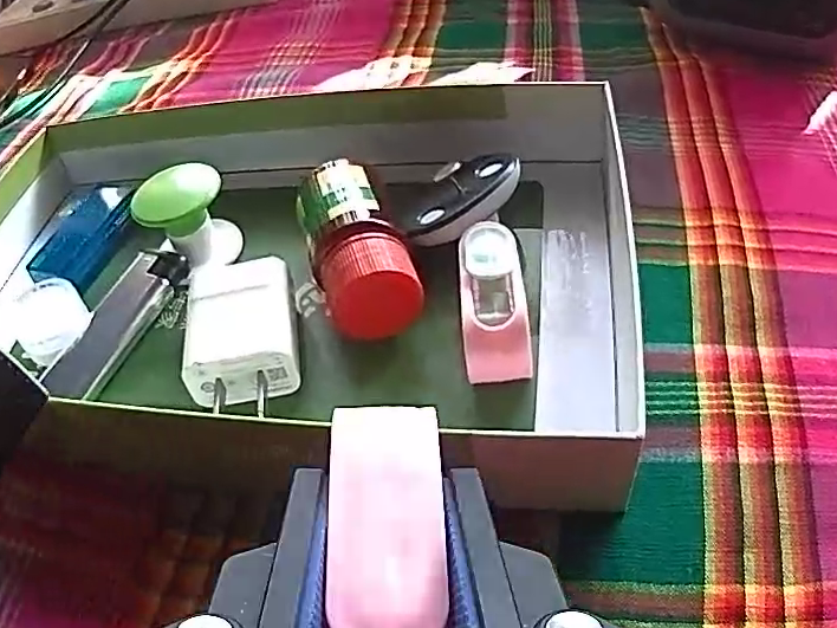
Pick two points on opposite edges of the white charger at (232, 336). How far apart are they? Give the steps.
Real size ~ 3.3 cm
Opposite edges: (184, 340), (296, 331)
Size in the image = sqrt((296 - 184)**2 + (340 - 331)**2) = 112 px
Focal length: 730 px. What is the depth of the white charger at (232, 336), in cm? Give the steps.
Distance = focal length * real size / size in the image = 730 * 3.3 / 112 = 21.5 cm
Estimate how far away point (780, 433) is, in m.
0.17
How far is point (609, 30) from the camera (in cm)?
35.3
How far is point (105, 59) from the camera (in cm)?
44.0
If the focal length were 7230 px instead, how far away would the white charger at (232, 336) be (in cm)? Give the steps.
Distance = focal length * real size / size in the image = 7230 * 3.3 / 112 = 213.0 cm
